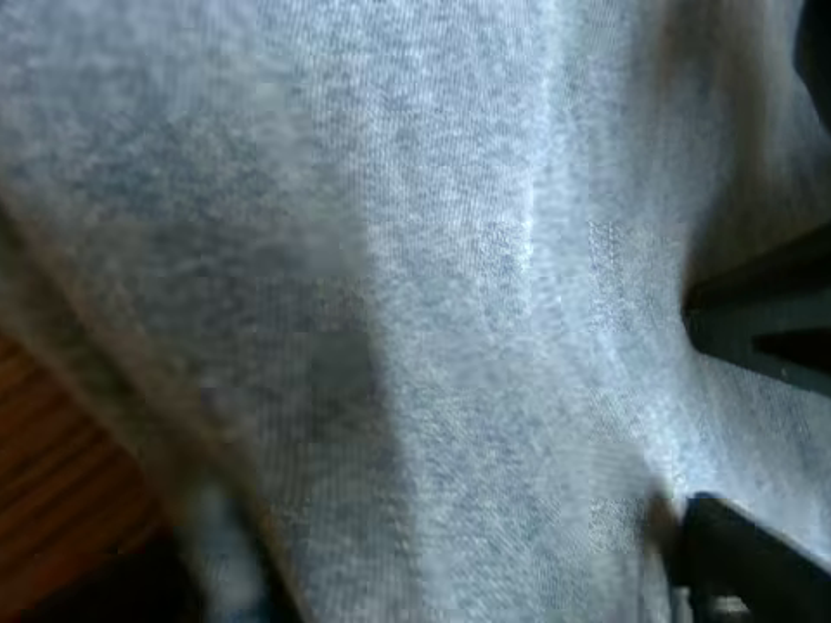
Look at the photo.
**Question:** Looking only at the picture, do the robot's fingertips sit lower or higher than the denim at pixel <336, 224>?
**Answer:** lower

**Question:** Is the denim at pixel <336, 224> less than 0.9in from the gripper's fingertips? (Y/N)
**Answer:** N

